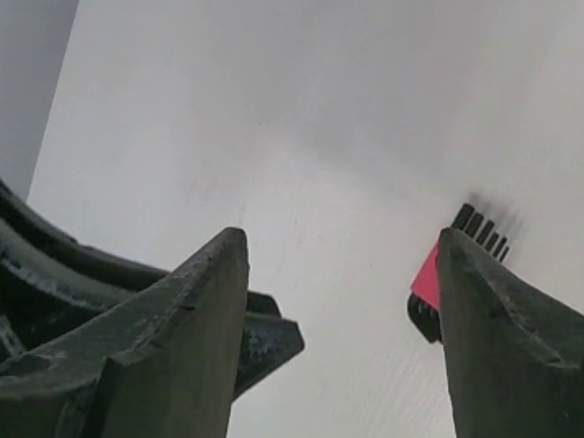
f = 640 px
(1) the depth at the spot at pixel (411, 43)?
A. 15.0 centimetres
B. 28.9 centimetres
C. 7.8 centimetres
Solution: B
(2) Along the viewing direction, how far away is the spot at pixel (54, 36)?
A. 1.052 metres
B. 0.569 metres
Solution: B
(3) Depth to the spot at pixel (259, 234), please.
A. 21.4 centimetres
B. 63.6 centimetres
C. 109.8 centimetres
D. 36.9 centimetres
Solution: D
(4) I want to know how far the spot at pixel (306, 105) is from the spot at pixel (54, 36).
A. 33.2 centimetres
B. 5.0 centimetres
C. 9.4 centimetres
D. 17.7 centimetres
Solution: A
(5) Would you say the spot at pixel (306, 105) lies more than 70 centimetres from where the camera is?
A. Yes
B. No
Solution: B
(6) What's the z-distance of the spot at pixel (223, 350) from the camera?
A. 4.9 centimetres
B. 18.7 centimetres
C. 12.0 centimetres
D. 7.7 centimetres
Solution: C
